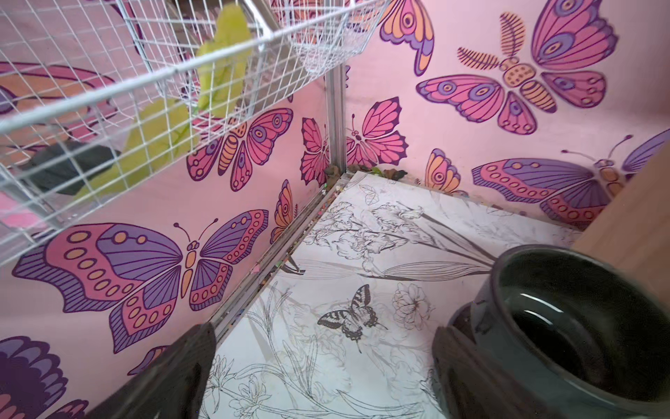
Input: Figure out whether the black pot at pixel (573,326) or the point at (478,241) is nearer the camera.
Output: black pot at pixel (573,326)
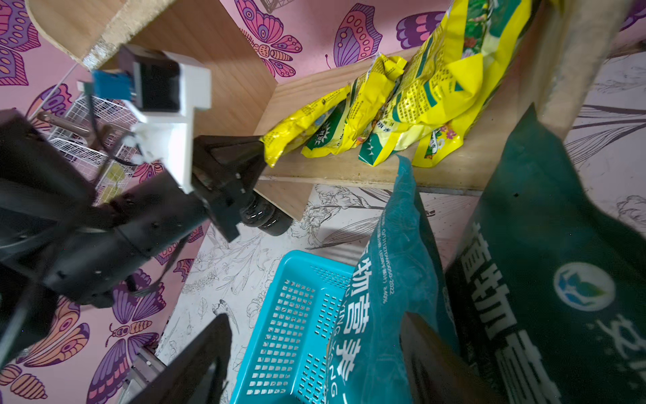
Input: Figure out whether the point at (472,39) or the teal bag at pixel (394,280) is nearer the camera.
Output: point at (472,39)
